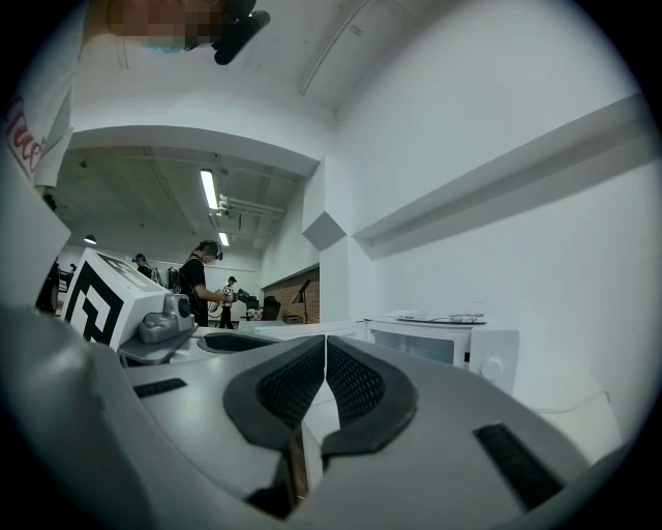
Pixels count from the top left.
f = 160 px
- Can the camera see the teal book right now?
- no
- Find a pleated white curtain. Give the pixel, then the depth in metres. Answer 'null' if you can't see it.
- null
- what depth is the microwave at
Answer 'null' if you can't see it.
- I'd say 0.27 m.
